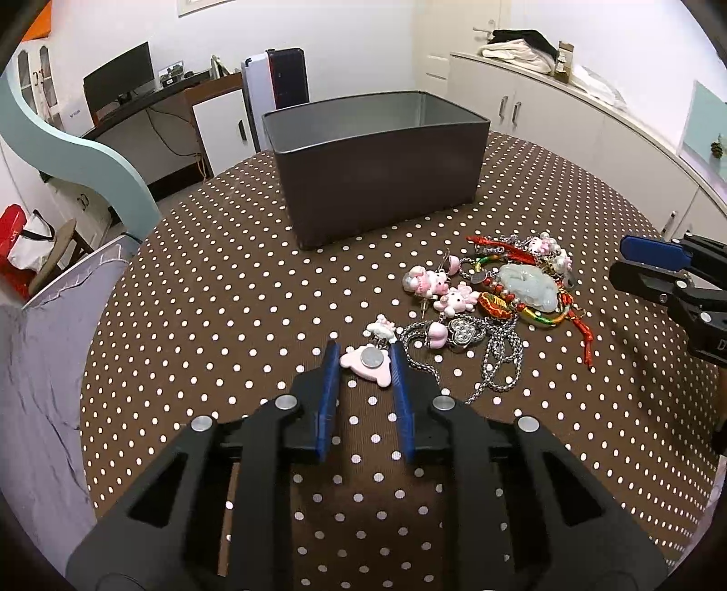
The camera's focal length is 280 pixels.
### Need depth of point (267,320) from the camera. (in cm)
Estimated at 14.2 centimetres.

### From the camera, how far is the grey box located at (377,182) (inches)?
About 6.2 inches.

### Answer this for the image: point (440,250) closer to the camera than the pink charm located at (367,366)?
nope

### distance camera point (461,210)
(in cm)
19.8 centimetres.

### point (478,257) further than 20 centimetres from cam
nope

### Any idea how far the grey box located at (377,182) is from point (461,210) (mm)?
Best guess: 77 millimetres.

